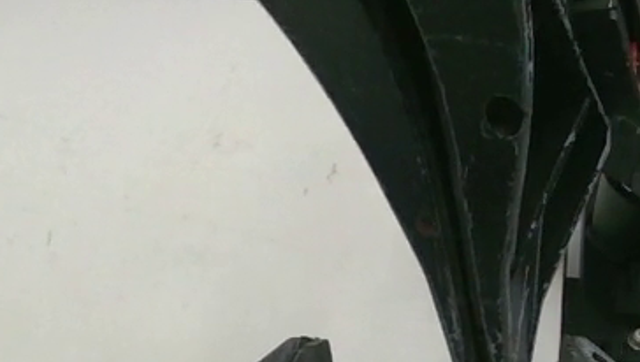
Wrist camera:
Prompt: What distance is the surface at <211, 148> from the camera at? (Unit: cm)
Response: approx. 58.4cm

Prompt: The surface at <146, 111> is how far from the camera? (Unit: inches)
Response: approx. 24.4in

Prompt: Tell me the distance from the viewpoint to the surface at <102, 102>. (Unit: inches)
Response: approx. 24.9in

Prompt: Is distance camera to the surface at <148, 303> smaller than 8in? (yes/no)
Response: no

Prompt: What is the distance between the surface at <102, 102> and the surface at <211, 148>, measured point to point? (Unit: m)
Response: approx. 0.106m

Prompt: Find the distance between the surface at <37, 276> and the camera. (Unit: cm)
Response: approx. 52.3cm

